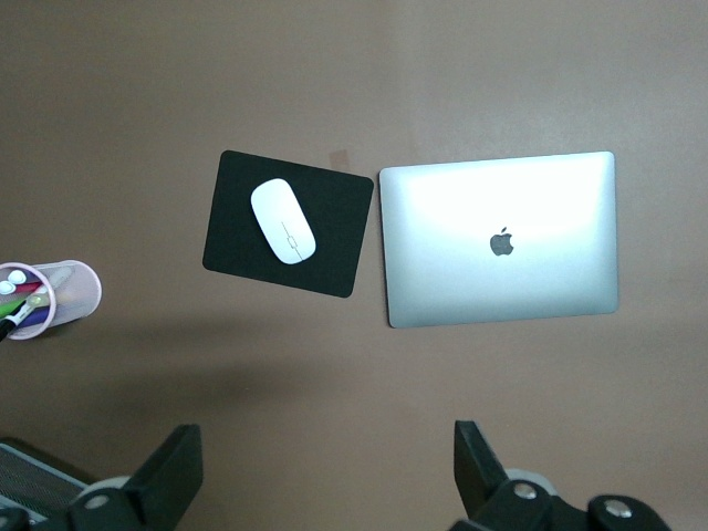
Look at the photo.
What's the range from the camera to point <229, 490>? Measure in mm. It's about 605 mm away.
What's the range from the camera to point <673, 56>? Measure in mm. It's about 539 mm away.
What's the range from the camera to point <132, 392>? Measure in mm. It's about 597 mm away.
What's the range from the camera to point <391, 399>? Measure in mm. It's about 587 mm away.
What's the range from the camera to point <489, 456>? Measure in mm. It's about 123 mm away.
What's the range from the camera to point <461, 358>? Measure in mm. It's about 580 mm away.
